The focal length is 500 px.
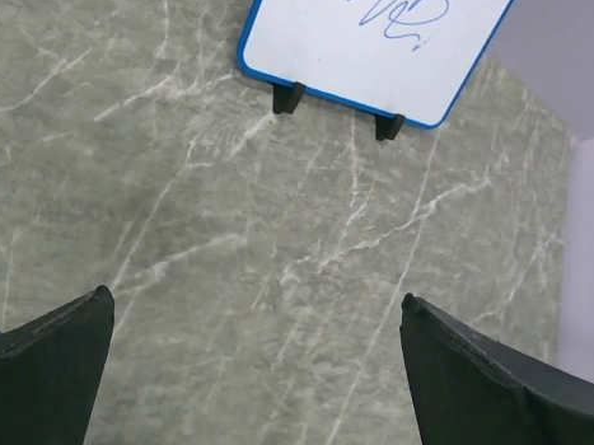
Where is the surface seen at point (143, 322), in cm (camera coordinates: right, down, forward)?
(-12.6, 8.2, 39.9)

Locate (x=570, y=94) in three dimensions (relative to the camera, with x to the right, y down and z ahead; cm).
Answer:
(45.0, -21.0, 84.3)

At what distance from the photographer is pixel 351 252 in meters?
0.55

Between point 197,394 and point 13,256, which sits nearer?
point 13,256

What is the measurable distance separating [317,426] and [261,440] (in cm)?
6.9

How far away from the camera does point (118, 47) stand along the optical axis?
410 mm

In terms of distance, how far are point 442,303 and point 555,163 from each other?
1.333ft

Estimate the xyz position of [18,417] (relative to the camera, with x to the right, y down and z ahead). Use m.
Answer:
(-0.050, 0.035, 0.084)

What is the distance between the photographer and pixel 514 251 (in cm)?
77.0

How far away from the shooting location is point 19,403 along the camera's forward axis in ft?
0.28

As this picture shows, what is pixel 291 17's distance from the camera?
0.45 m

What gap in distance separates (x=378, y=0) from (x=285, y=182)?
0.19 metres

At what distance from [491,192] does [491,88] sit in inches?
6.31

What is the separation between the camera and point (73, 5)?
0.39 m

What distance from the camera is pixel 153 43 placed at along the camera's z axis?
0.43 m

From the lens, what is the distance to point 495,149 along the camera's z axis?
760mm

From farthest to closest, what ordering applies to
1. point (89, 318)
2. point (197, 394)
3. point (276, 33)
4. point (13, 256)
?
point (276, 33) > point (197, 394) > point (13, 256) > point (89, 318)

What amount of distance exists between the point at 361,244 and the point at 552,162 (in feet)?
1.63

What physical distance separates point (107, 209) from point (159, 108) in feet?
0.33

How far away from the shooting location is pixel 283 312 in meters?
0.49

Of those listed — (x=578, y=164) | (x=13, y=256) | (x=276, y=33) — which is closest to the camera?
(x=13, y=256)

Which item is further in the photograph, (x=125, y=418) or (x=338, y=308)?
(x=338, y=308)

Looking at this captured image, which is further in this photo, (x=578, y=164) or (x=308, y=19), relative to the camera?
(x=578, y=164)
